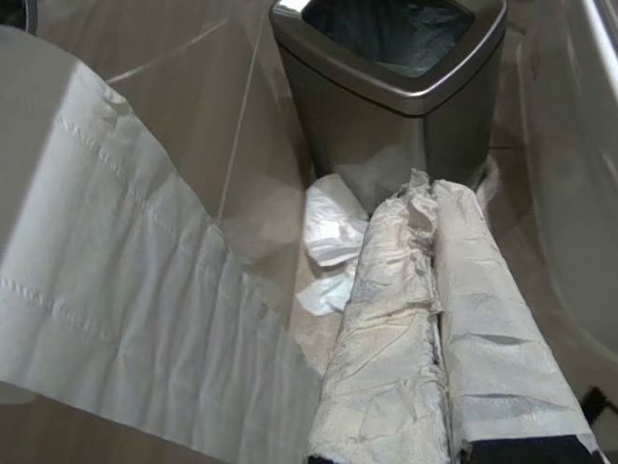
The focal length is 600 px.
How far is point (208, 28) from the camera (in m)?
0.507
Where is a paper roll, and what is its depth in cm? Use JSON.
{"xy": [25, 268], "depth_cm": 17.0}
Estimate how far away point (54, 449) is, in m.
0.329
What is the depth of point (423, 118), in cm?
58.3
